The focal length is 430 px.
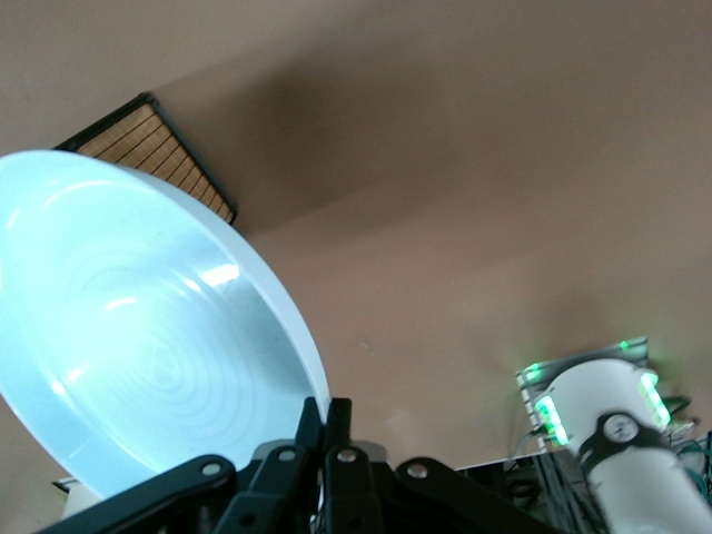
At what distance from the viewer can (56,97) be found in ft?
1.45

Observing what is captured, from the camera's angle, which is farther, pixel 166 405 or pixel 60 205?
pixel 166 405

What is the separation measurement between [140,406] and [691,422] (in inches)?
36.13

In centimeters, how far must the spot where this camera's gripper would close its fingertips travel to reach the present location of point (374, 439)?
71.1

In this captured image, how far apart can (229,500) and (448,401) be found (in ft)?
2.25

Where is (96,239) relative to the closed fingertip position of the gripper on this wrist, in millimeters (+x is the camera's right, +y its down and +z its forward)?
(-93, -71, 5)

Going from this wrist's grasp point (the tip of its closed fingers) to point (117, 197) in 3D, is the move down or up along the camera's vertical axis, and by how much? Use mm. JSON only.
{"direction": "up", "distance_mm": 86}

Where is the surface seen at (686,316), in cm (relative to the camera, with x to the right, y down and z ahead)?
(47.3, 6.9, 61.5)

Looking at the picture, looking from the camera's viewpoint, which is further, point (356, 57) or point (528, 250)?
point (528, 250)

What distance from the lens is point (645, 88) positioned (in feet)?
1.40

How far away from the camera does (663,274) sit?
569 millimetres

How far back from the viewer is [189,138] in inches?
18.45

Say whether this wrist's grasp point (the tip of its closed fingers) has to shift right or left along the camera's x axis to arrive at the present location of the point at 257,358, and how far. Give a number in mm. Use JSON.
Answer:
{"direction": "left", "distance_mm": 30}

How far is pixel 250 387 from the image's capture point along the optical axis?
182 millimetres

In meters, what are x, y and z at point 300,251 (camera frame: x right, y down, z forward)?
(-0.075, -0.022, 0.558)

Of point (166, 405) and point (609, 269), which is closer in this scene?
point (166, 405)

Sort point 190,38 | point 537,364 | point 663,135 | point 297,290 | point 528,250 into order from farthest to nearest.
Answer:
point 537,364 > point 297,290 > point 528,250 > point 663,135 > point 190,38

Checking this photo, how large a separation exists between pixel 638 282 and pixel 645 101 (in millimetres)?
251

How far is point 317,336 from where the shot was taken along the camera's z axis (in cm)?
65.3

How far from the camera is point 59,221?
0.544 feet

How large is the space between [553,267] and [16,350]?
1.826 ft

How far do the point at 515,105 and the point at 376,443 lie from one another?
0.65 metres

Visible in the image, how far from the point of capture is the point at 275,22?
0.40 m

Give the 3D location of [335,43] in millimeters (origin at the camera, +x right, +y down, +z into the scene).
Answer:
(-22, -215, 409)

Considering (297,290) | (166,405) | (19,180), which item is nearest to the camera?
(19,180)

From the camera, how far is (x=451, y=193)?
502 millimetres

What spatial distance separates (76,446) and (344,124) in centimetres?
36.6
